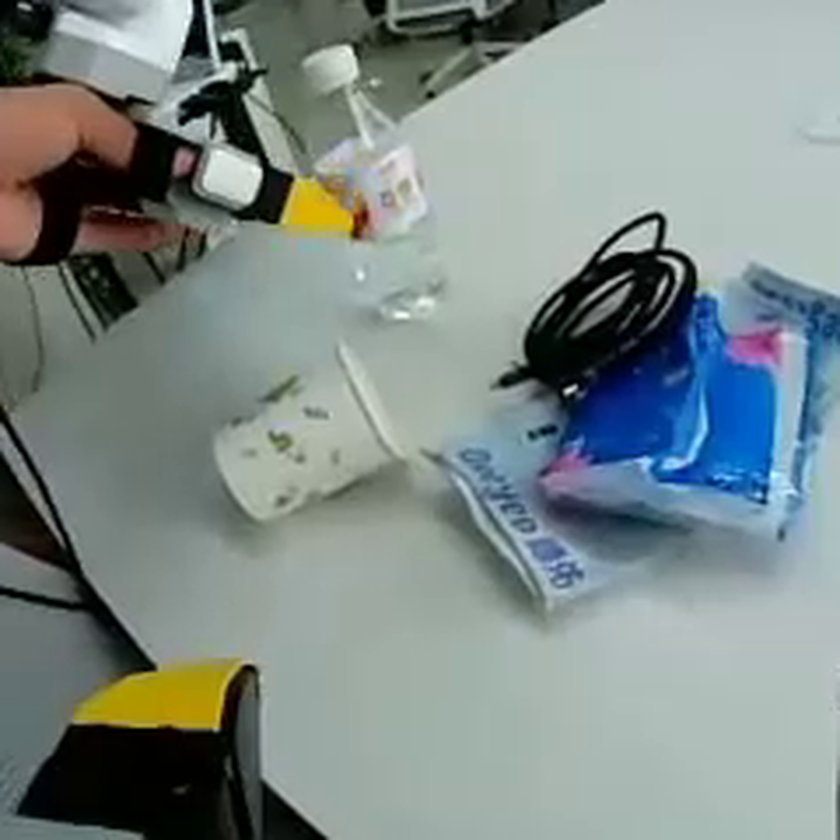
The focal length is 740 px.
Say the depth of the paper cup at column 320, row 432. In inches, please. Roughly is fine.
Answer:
13 inches
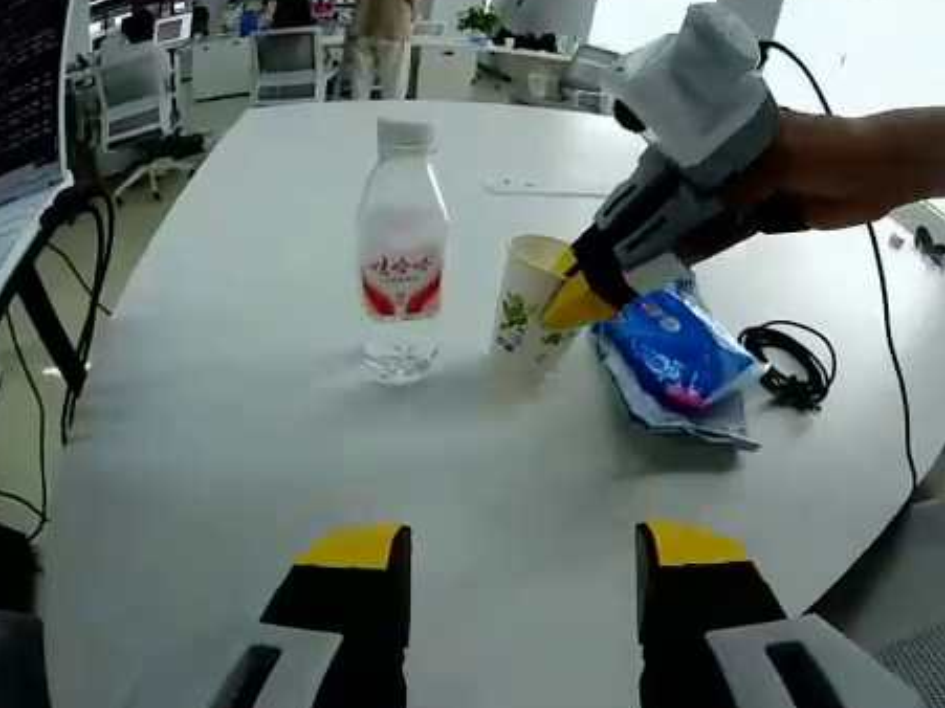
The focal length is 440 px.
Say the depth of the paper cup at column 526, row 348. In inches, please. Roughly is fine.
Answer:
12 inches
